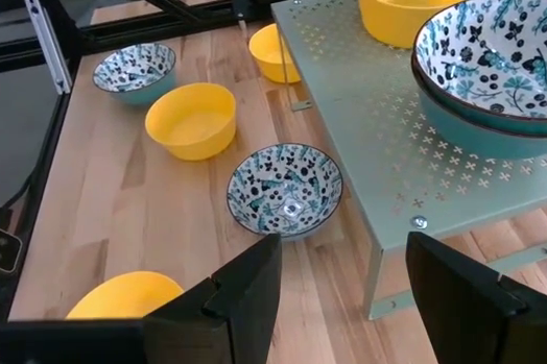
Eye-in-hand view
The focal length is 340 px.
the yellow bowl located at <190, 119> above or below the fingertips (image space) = Above.
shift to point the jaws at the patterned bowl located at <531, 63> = Right by 14.1 cm, then up by 5.6 cm.
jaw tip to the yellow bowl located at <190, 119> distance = 44.5 cm.
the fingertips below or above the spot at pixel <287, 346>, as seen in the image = Above.
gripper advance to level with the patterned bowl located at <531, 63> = 15.5 cm.
